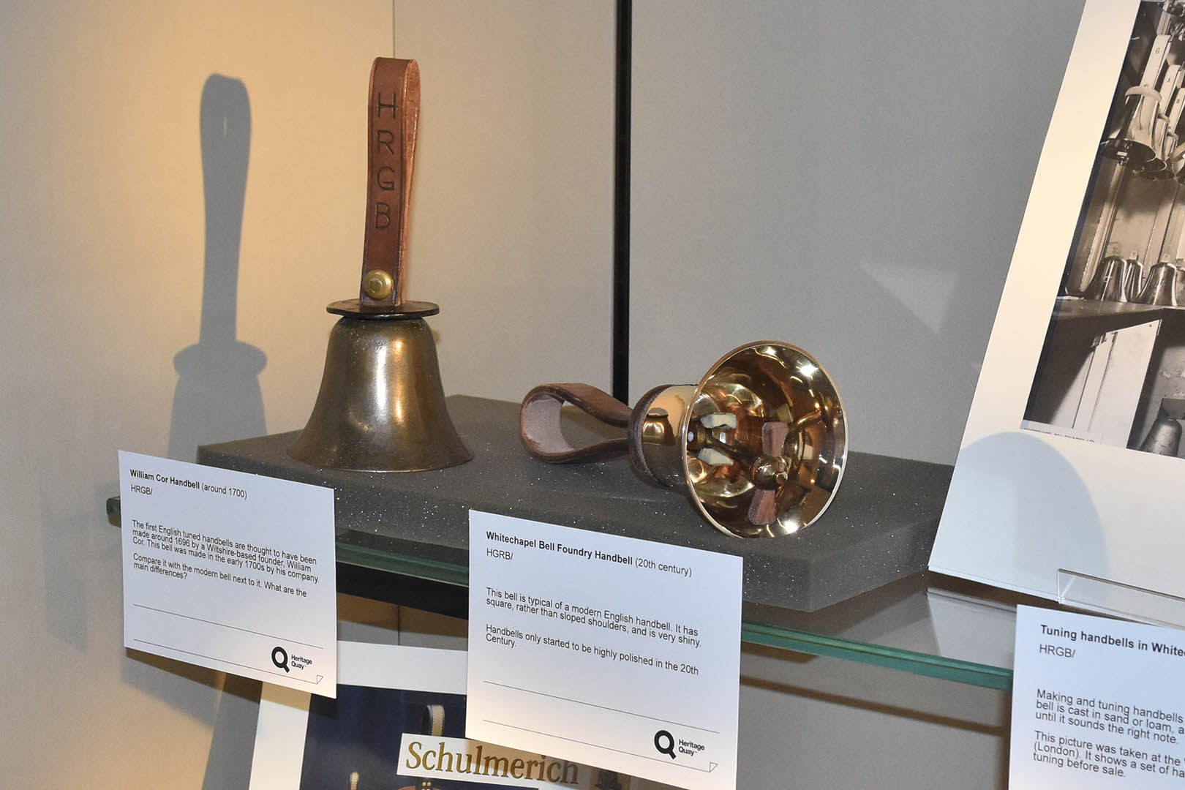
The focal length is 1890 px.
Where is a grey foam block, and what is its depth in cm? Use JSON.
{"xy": [619, 502], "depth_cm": 93.8}
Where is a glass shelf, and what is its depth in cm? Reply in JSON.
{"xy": [832, 631], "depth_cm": 85.5}
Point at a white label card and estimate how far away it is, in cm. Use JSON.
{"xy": [1173, 710], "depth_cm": 77.6}
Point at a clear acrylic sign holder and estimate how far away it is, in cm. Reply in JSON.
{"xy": [1149, 606], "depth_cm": 82.5}
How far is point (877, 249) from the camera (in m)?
1.114
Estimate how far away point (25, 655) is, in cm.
102.4
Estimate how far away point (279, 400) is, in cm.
119.0
